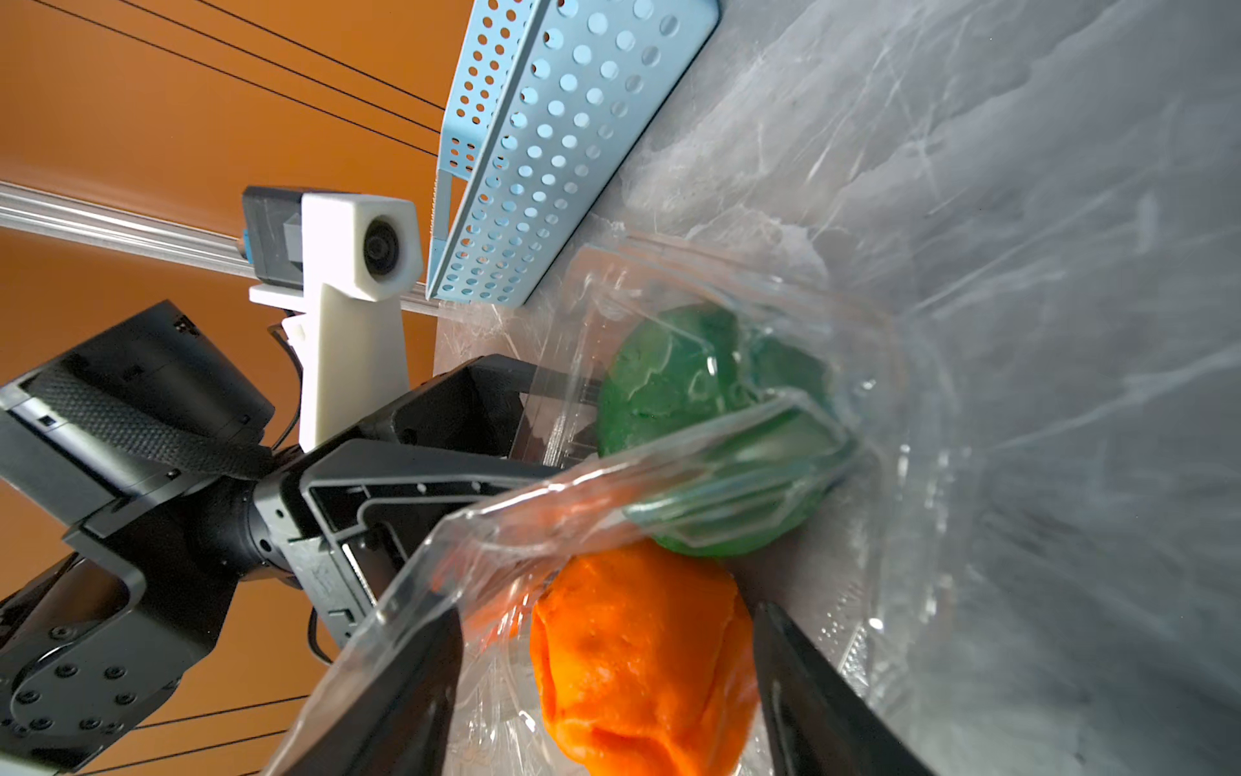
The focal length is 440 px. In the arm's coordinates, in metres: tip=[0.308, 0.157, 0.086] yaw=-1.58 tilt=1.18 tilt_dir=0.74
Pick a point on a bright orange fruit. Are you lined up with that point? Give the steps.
Bright orange fruit: pixel (638, 665)
Spot straight below the gripper: (740, 611)
Error right in the image ~ -0.009 m
Error up in the image ~ -0.011 m
Image right, in the arm's axes = (cos(yaw), sin(yaw)) = (cos(-1.58), sin(-1.58)) = (-0.009, -1.000)
Image up, in the arm's axes = (-sin(yaw), cos(yaw)) = (1.000, -0.009)
Move = error right * image right + error up * image up = -0.009 * (-0.009, -1.000) + (-0.011) * (1.000, -0.009) = (-0.011, 0.009) m
New position = tip + move = (0.308, 0.157) + (-0.011, 0.009) = (0.297, 0.166) m
Distance to move = sqrt((-0.011)**2 + 0.009**2) = 0.014 m
Lined up (within 0.02 m)? 0.014 < 0.02, so yes
